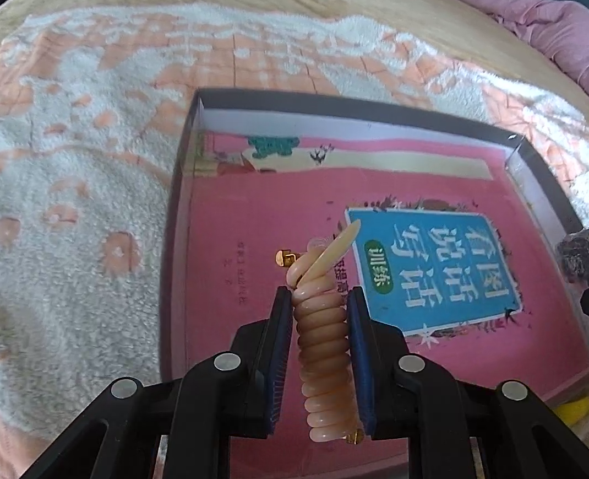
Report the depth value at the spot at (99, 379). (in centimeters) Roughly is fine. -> Roughly 13 cm from the viewpoint.
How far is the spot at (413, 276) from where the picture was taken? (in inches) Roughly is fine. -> Roughly 8 in from the viewpoint.
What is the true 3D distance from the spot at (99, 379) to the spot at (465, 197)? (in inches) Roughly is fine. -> I'd say 11 in.
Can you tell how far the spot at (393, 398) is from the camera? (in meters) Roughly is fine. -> Looks like 0.07 m.
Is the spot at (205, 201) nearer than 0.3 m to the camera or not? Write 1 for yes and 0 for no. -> 1
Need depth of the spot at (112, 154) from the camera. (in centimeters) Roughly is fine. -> About 20 cm from the camera.
